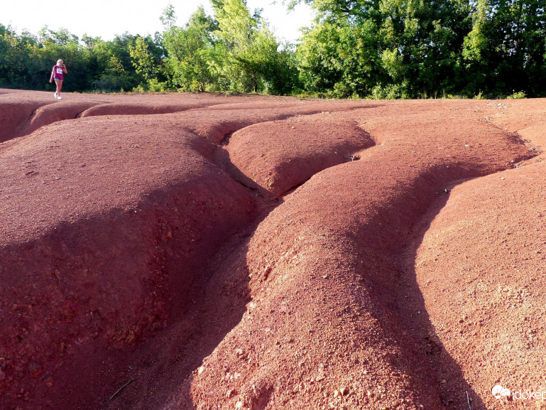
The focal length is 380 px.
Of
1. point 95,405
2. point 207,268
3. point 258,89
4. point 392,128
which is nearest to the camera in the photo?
point 95,405

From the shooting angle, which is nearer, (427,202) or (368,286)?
(368,286)

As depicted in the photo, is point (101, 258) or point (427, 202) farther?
point (427, 202)

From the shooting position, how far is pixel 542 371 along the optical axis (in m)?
2.32

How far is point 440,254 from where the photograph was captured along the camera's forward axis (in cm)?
366

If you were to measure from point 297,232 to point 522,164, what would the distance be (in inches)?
166

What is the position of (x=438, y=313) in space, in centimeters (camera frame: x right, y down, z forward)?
(132, 86, 303)

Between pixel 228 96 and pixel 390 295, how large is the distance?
1734 centimetres

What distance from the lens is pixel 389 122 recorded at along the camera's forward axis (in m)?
7.98

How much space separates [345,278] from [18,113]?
9681 mm

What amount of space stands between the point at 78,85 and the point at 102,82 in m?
3.06

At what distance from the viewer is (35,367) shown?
9.64 ft

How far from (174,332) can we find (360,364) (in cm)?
184

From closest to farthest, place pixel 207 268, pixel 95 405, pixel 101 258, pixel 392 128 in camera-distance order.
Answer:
pixel 95 405 → pixel 101 258 → pixel 207 268 → pixel 392 128

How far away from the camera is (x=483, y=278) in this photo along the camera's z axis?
3.13 meters

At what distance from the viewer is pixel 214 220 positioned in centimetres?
483

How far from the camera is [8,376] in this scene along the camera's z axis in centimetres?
284

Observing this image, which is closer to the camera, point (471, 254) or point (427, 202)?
point (471, 254)

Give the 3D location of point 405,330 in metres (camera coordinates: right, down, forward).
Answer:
(1.03, 0.97, 2.95)

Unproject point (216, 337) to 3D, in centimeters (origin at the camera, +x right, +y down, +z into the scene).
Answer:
(-49, 116, 334)

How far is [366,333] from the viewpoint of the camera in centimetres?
274

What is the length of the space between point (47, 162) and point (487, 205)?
560 centimetres

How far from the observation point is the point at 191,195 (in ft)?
15.6
